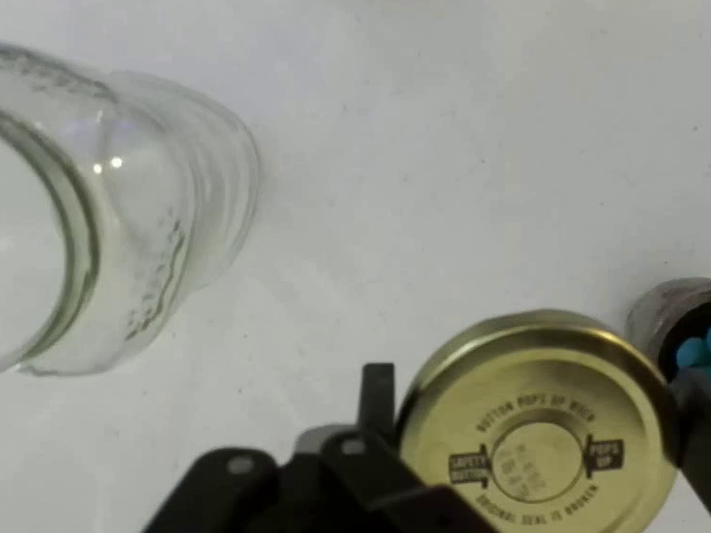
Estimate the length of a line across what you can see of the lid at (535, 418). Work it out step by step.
True span ≈ 6.2 cm
Opposite edges: (438, 349), (661, 507)
Apparent span = √((661 - 438)² + (507 - 349)²) = 273 px
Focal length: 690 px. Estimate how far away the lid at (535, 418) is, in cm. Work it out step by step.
Distance = focal length × true span / apparent span = 690 × 6.2 / 273 = 15.7 cm
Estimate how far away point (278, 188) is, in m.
0.316
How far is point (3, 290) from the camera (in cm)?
15.1
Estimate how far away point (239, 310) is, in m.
0.330
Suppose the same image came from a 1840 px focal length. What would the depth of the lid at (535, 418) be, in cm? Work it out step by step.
Distance = focal length × true span / apparent span = 1840 × 6.2 / 273 = 41.8 cm
